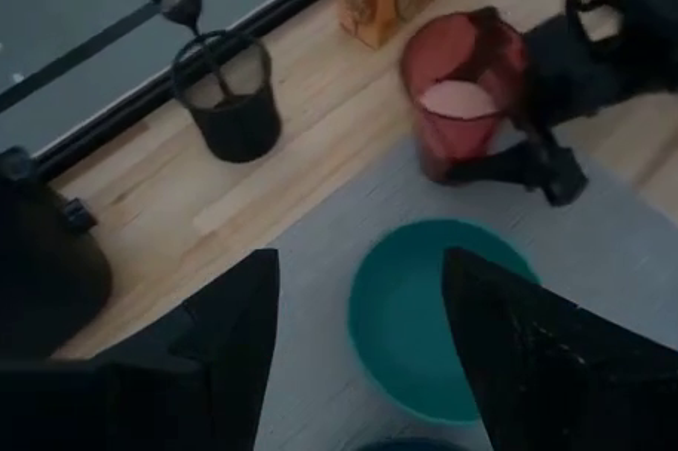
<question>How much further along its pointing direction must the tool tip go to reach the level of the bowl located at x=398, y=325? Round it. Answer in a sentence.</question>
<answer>The forward distance from the fingertips along the gripper's pointing direction to the bowl located at x=398, y=325 is 25 centimeters.</answer>
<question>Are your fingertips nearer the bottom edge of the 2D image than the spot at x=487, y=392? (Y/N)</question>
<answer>N.</answer>
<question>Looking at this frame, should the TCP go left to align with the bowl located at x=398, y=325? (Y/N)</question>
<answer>N.</answer>
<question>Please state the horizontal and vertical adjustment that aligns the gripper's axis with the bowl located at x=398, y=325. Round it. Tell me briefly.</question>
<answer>Shift 5 centimeters right and 19 centimeters down.</answer>
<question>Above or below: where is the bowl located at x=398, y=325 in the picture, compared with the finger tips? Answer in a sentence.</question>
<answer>The bowl located at x=398, y=325 appears below the finger tips in the picture.</answer>
